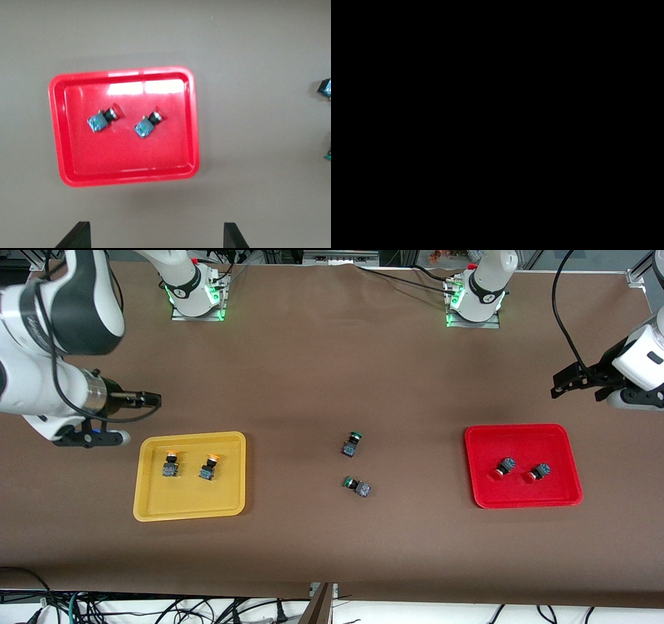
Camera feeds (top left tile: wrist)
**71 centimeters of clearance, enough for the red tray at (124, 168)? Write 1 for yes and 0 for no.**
1

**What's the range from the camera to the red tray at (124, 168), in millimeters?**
The estimated depth of the red tray at (124, 168) from the camera is 561 millimeters.

